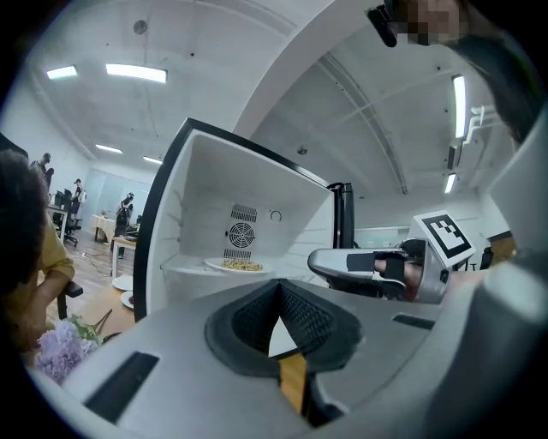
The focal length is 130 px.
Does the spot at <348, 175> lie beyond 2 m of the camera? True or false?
True
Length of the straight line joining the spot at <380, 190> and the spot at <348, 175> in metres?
1.7 m
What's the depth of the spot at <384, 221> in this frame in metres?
4.5 m
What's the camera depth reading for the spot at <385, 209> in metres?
4.4 m
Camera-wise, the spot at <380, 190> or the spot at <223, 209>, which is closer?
The spot at <223, 209>
